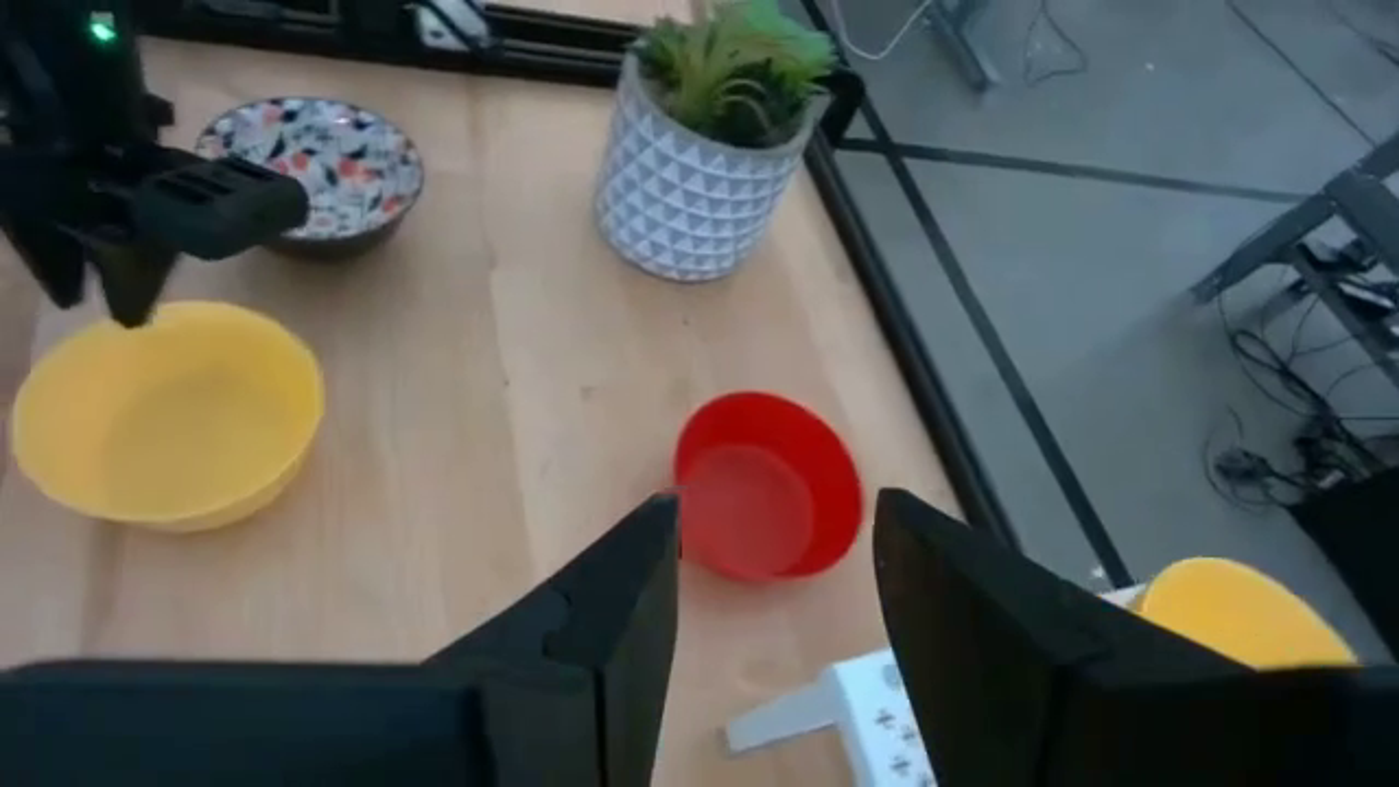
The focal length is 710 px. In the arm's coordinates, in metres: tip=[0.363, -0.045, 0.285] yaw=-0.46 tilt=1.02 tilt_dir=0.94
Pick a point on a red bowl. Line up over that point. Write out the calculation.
Red bowl: pixel (766, 468)
Where the gripper would land: (558, 782)
Error right in the image ≈ 0.111 m
Error up in the image ≈ 0.187 m
Image right, in the arm's axes = (cos(yaw), sin(yaw)) = (cos(-0.46), sin(-0.46)) = (0.896, -0.444)
Image up, in the arm's axes = (-sin(yaw), cos(yaw)) = (0.444, 0.896)
Move = error right * image right + error up * image up = 0.111 * (0.896, -0.444) + 0.187 * (0.444, 0.896) = (0.182, 0.118) m
New position = tip + move = (0.363, -0.045) + (0.182, 0.118) = (0.545, 0.073) m
Length of the move = sqrt(0.182^2 + 0.118^2) = 0.217 m
Lined up already (within 0.02 m)? 0.217 >= 0.02, so no
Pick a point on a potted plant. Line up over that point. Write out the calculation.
Potted plant: pixel (722, 97)
Where the gripper would land: (558, 782)
Error right in the image ≈ 0.037 m
Error up in the image ≈ 0.352 m
Image right, in the arm's axes = (cos(yaw), sin(yaw)) = (cos(-0.46), sin(-0.46)) = (0.896, -0.444)
Image up, in the arm's axes = (-sin(yaw), cos(yaw)) = (0.444, 0.896)
Move = error right * image right + error up * image up = 0.037 * (0.896, -0.444) + 0.352 * (0.444, 0.896) = (0.189, 0.299) m
New position = tip + move = (0.363, -0.045) + (0.189, 0.299) = (0.552, 0.254) m
Length of the move = sqrt(0.189^2 + 0.299^2) = 0.354 m
Lined up already (within 0.02 m)? 0.354 >= 0.02, so no
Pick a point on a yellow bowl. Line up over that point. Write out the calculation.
Yellow bowl: pixel (167, 407)
Where the gripper would land: (558, 782)
Error right in the image ≈ -0.222 m
Error up in the image ≈ 0.156 m
Image right, in the arm's axes = (cos(yaw), sin(yaw)) = (cos(-0.46), sin(-0.46)) = (0.896, -0.444)
Image up, in the arm's axes = (-sin(yaw), cos(yaw)) = (0.444, 0.896)
Move = error right * image right + error up * image up = -0.222 * (0.896, -0.444) + 0.156 * (0.444, 0.896) = (-0.130, 0.238) m
New position = tip + move = (0.363, -0.045) + (-0.130, 0.238) = (0.233, 0.193) m
Length of the move = sqrt((-0.130)^2 + 0.238^2) = 0.271 m
Lined up already (within 0.02 m)? 0.271 >= 0.02, so no
